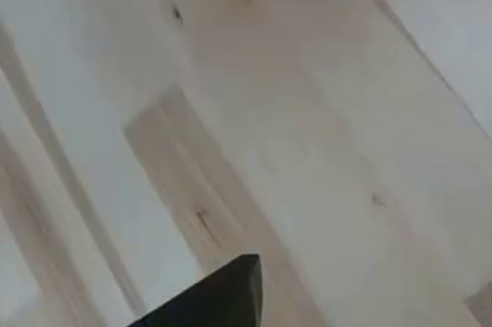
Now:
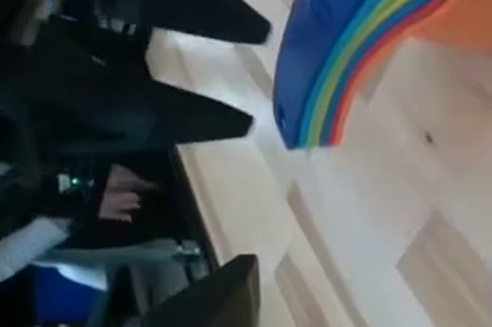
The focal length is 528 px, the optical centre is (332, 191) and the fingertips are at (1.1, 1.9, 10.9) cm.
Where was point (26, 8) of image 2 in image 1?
out of view
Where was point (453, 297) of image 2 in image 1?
[179, 167]
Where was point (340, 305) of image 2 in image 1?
[50, 162]
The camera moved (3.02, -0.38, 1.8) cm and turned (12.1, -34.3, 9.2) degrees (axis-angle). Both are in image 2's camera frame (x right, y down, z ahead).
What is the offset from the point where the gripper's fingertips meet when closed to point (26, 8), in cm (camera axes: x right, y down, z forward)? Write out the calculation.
In image 1: out of view, so can't triangulate
Estimated depth ≈ 16.6 cm
Right of the camera = (x - centre x) * depth / focal length = (26 - 332) * 16.6 / 528 = -9.6 cm
Down from the camera = (y - centre y) * depth / focal length = (8 - 191) * 16.6 / 528 = -5.8 cm
From the fingertips = (right, down, depth) - fingertips = (-9.6, -5.8, 16.6) - (1.1, 1.9, 10.9) = (-10.7, -7.7, 5.7) cm
Would the fingertips close on that exact spot? no
